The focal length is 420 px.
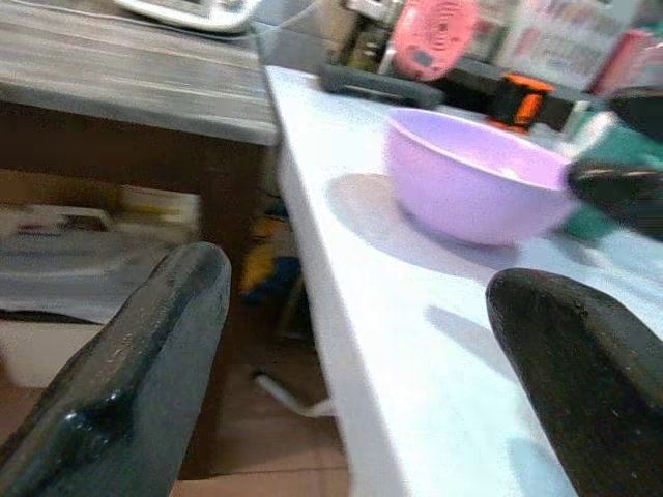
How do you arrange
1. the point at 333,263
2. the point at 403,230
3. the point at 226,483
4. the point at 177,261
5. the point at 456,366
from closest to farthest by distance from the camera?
the point at 177,261 < the point at 456,366 < the point at 333,263 < the point at 403,230 < the point at 226,483

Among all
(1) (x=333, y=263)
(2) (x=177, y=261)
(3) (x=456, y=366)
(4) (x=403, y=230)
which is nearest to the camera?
(2) (x=177, y=261)

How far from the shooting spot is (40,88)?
0.354 metres

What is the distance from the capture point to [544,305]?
82mm

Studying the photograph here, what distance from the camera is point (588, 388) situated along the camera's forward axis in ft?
0.226

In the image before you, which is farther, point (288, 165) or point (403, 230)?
point (288, 165)

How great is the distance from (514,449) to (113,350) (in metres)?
0.164

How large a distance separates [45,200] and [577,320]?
1058mm

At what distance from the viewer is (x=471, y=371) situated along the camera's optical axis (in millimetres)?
200

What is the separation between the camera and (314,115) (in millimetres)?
504

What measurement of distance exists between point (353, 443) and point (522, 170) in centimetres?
25.6

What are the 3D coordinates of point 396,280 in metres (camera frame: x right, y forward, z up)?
(0.037, 0.248, -0.019)

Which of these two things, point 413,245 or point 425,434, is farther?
point 413,245

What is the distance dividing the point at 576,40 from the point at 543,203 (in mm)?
752

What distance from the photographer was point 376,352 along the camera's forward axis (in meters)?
0.196

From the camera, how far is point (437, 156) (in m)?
0.247

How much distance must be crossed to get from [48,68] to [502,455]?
0.477 meters

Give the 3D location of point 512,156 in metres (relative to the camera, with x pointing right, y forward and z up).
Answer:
(0.146, 0.344, 0.075)

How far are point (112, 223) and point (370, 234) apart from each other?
82.1cm

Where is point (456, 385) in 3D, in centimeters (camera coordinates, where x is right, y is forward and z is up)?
(5.5, 19.0, -6.2)

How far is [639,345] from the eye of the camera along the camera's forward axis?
0.214ft

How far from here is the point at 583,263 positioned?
333mm

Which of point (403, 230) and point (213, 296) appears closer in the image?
point (213, 296)
